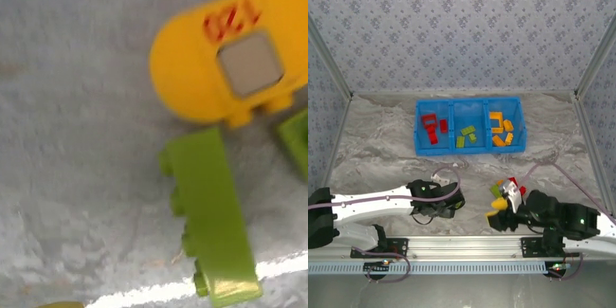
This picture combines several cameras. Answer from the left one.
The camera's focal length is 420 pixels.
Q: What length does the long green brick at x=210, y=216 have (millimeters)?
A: about 62 millimetres
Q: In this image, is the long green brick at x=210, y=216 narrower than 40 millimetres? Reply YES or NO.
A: YES
